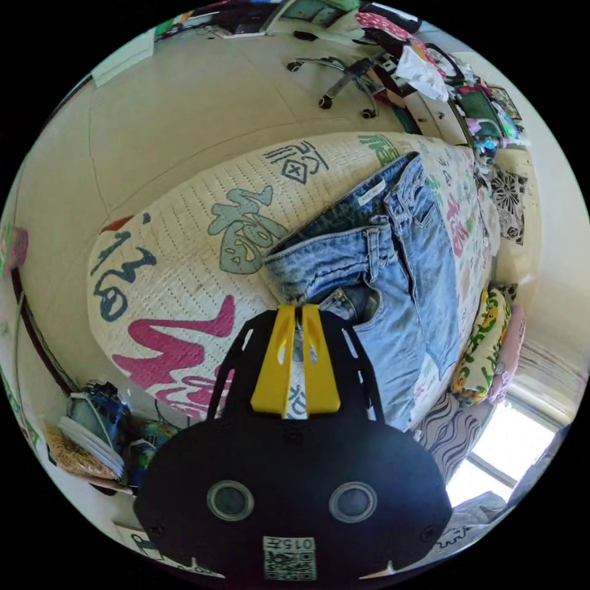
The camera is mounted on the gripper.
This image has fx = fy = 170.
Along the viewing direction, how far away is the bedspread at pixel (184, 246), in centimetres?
12.3cm

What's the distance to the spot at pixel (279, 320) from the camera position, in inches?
4.1in

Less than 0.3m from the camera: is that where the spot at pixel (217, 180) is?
yep

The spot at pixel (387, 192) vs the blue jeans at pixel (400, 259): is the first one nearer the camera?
yep

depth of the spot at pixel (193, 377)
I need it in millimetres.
147mm

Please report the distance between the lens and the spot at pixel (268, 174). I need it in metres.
0.142m

